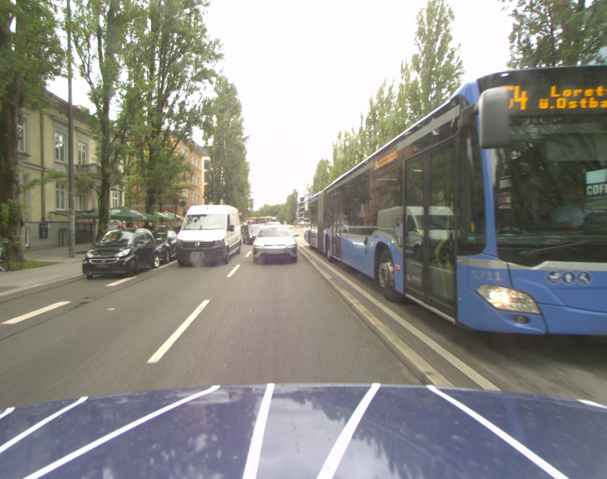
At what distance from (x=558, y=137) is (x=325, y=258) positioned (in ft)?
29.5

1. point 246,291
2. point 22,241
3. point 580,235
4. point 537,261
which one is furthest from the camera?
point 22,241

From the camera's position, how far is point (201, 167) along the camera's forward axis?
6458 cm

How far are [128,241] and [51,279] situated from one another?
8.44 ft

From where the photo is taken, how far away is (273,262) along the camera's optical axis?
13484 millimetres

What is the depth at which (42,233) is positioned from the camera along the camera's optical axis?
64.7ft

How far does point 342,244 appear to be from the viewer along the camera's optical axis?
29.5 feet

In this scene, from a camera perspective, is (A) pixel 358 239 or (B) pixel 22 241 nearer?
(A) pixel 358 239

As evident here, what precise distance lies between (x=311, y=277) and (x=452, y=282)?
6336mm

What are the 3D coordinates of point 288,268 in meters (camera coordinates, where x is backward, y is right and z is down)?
(-11.78, -0.66, 1.08)

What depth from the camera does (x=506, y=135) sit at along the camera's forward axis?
3464mm

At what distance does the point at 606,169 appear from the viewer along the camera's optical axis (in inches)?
149

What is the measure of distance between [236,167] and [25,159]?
39.1 metres

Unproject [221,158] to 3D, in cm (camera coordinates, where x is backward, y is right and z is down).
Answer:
(-5116, -1418, -1375)

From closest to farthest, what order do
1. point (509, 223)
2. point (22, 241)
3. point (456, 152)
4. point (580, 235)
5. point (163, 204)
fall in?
1. point (456, 152)
2. point (580, 235)
3. point (509, 223)
4. point (22, 241)
5. point (163, 204)

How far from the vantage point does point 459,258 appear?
139 inches

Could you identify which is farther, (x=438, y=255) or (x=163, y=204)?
(x=163, y=204)

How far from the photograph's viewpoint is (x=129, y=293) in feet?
24.7

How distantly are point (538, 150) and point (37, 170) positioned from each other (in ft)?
85.9

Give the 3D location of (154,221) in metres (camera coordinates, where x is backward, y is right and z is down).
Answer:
(-23.07, -11.70, -1.44)

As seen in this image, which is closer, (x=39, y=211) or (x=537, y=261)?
(x=537, y=261)

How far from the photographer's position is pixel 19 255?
1066 centimetres

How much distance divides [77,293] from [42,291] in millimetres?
1080
